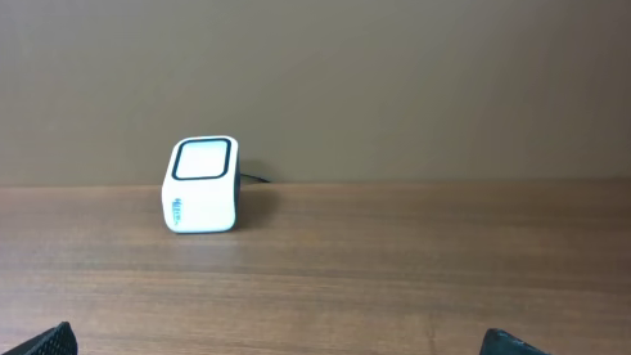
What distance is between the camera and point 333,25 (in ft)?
1.771

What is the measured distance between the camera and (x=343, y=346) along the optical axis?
33.3cm

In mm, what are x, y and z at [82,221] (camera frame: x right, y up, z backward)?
(-320, -61, -543)

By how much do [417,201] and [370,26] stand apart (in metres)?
0.232

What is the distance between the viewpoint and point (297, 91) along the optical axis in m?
0.578

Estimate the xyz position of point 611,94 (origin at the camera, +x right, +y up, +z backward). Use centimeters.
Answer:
(37.0, 10.4, -56.2)

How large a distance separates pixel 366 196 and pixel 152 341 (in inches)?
13.49

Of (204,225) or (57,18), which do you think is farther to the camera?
(57,18)

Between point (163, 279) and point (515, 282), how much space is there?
347 millimetres

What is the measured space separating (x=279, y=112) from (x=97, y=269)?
312mm

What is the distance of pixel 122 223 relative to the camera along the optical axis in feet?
1.757

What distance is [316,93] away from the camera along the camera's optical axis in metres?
0.577

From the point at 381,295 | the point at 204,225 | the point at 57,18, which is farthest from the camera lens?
the point at 57,18

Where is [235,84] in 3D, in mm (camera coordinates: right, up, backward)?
(-112, 129, -577)

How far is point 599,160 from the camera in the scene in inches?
23.61

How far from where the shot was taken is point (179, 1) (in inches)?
21.05

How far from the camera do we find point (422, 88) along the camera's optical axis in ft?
1.867

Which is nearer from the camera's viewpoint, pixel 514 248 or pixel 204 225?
pixel 514 248

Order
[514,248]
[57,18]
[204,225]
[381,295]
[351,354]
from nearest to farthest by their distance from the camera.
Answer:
1. [351,354]
2. [381,295]
3. [514,248]
4. [204,225]
5. [57,18]

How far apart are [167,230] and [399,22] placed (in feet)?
1.279

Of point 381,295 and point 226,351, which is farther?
point 381,295

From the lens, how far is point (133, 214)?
0.559 m

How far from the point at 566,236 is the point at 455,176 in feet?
0.563
